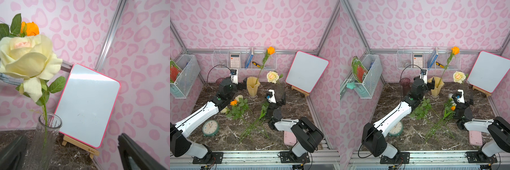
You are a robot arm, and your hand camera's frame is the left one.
Depth aside, aligning with the cream-yellow rose at pixel column 27, row 58 needs a move of 7 cm left and 6 cm up.
